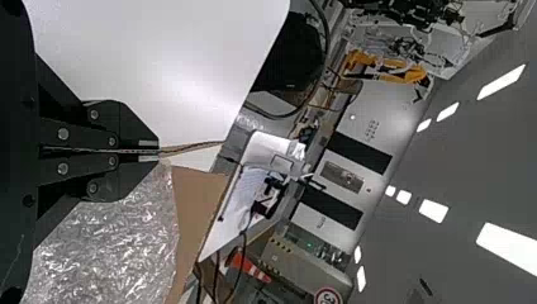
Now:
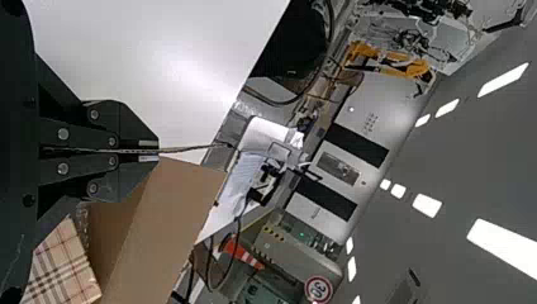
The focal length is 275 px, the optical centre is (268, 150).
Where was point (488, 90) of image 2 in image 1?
[487, 93]
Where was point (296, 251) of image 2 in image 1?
[304, 262]
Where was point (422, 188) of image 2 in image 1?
[427, 193]
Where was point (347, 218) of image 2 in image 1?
[354, 227]
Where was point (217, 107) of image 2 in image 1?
[218, 125]
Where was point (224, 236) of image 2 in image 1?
[231, 250]
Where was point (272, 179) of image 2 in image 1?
[276, 191]
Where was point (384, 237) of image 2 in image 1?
[392, 245]
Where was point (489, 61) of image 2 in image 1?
[486, 64]
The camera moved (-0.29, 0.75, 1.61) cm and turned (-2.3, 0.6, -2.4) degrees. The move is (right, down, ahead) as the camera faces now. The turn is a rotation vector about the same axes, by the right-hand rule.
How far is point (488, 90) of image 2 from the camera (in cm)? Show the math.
Same point in image 1: (487, 93)
Lens distortion: small
Without the rotation = (487, 93) rotated by (2.3, -0.6, 2.4) degrees = (487, 91)
Shift in x = 487 - 488 = -1 px, too small to triangulate
Depth ≈ 480.7 cm
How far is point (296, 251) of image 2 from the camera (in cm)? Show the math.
Same point in image 1: (304, 262)
Lens distortion: small
Without the rotation = (304, 262) rotated by (2.3, -0.6, 2.4) degrees = (296, 251)
Shift in x = 296 - 296 = 0 px, too small to triangulate
Depth ≈ 777.0 cm
